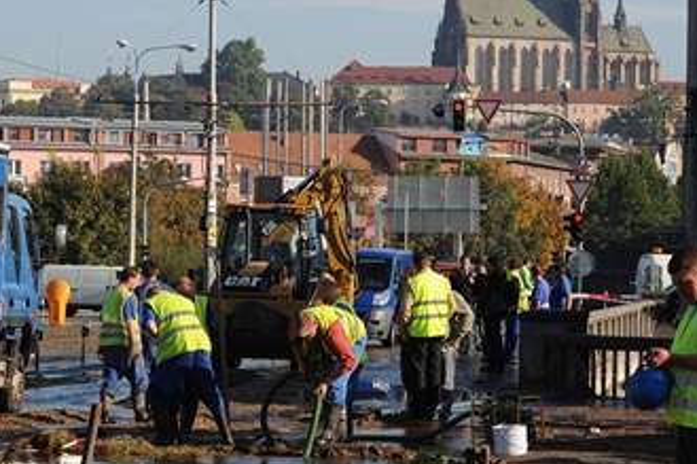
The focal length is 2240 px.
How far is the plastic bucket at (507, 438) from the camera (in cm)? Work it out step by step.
Opposite edges: (491, 440), (528, 440)
Physical size ≈ 31.4 cm
Apparent size = 528 − 491 = 37 px
Distance from the camera = focal length × physical size ÷ apparent size = 2240 × 31.4 ÷ 37 = 1901.0 cm
